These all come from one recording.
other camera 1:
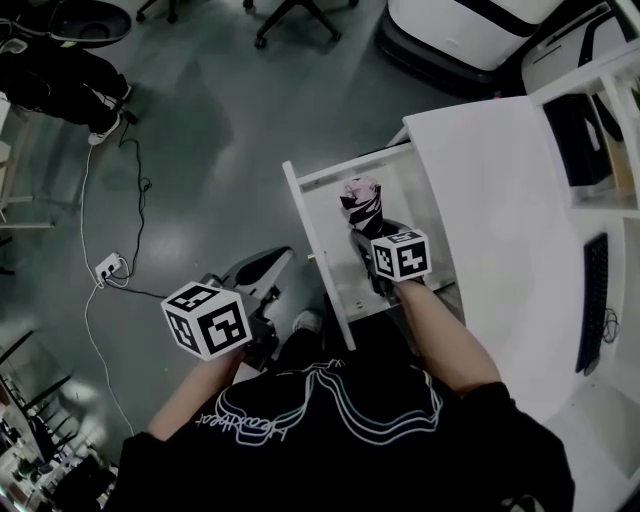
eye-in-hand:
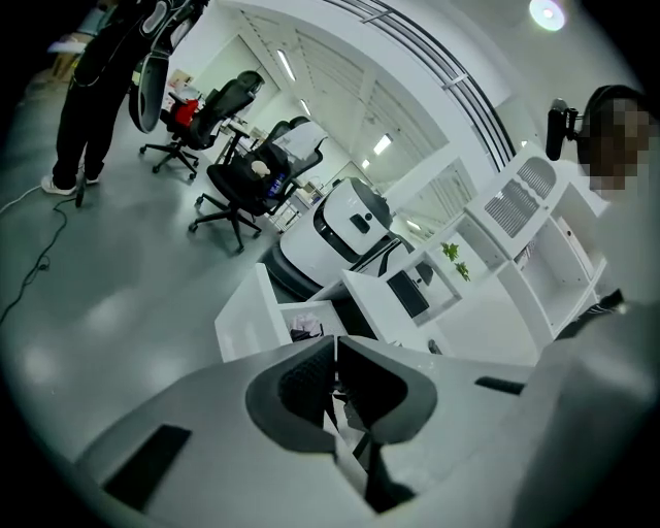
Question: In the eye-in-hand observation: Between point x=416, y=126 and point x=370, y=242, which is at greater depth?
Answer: Point x=416, y=126.

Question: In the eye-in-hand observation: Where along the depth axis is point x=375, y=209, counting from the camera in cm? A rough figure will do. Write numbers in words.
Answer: One hundred four centimetres.

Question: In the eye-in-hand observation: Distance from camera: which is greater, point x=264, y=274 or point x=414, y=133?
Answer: Point x=414, y=133.

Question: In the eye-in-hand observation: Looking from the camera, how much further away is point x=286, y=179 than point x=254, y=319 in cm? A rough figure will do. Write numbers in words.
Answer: Ninety-eight centimetres.

